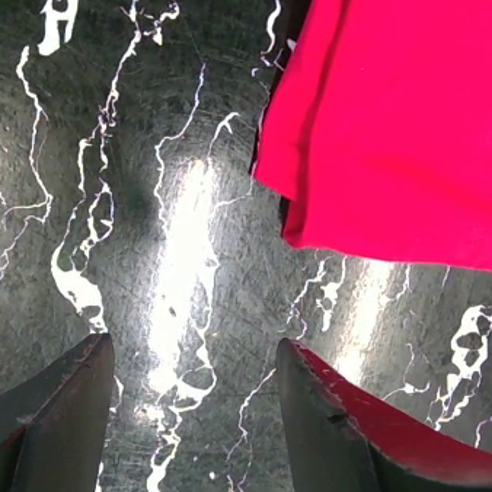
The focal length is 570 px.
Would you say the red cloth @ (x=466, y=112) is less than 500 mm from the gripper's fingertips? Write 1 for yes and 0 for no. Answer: 1
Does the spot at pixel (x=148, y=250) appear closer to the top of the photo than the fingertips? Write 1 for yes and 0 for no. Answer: 1
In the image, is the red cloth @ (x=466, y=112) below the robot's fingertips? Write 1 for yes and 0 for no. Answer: 0
